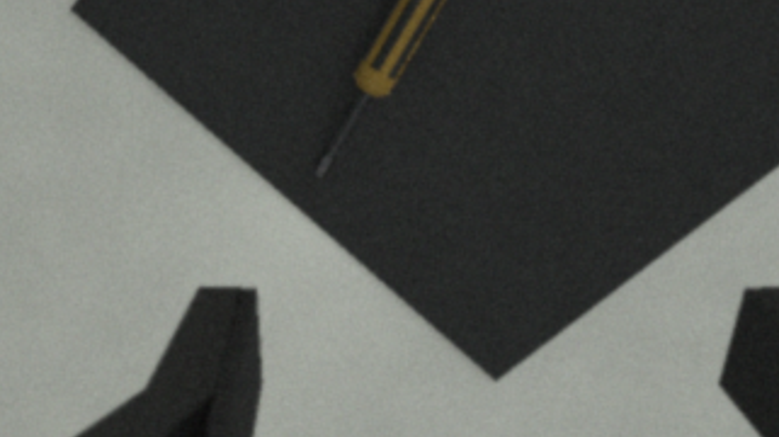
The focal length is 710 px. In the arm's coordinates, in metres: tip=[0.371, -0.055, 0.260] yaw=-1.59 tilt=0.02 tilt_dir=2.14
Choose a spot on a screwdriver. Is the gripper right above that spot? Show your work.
Screwdriver: at (396, 40)
Going straight down, the gripper lands at: (409, 81)
Error right in the image ≈ -0.006 m
Error up in the image ≈ 0.020 m
Image right, in the arm's axes = (cos(yaw), sin(yaw)) = (cos(-1.59), sin(-1.59)) = (-0.019, -1.000)
Image up, in the arm's axes = (-sin(yaw), cos(yaw)) = (1.000, -0.019)
Move = error right · image right + error up · image up = -0.006 · (-0.019, -1.000) + 0.020 · (1.000, -0.019) = (0.020, 0.006) m
Goal = tip + move = (0.371, -0.055) + (0.020, 0.006) = (0.391, -0.049) m
Length of the move = √(0.020² + 0.006²) = 0.021 m
Lined up (within 0.02 m)? 0.021 ≥ 0.02, so no
